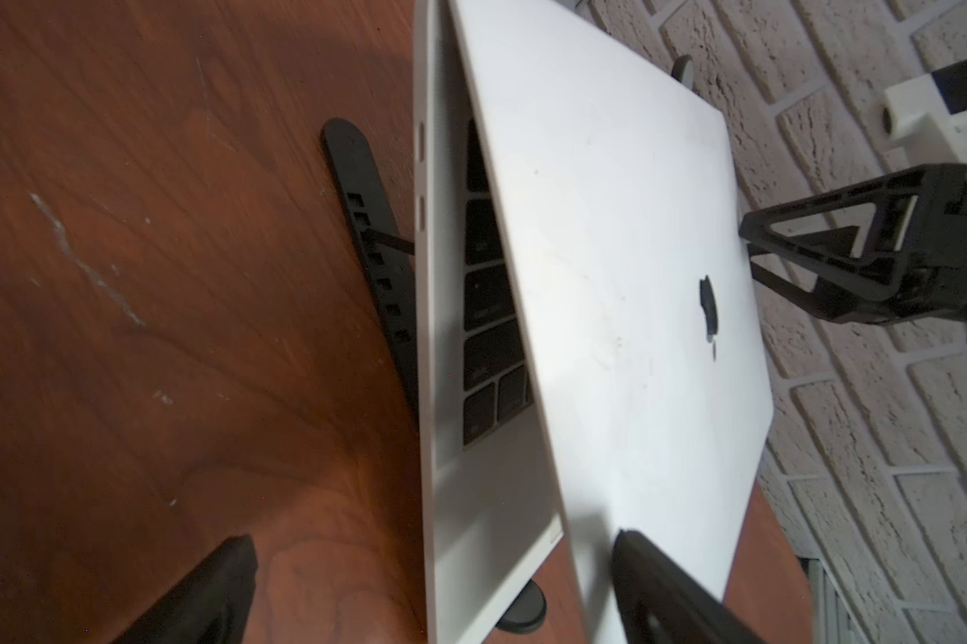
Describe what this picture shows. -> A partly open silver laptop rests on a black stand on a reddish-brown table, with a pale brick-patterned wall and a black and white mechanical device behind it.
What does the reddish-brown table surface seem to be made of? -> It seems to be made of wood or a wood-look material.
Camera view: the stand located at (369, 227) left or right of the gripper? -> Left.
Which way is the thin laptop lid located at (610, 270) from the gripper, left or right? -> Right.
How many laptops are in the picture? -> There is one laptop.
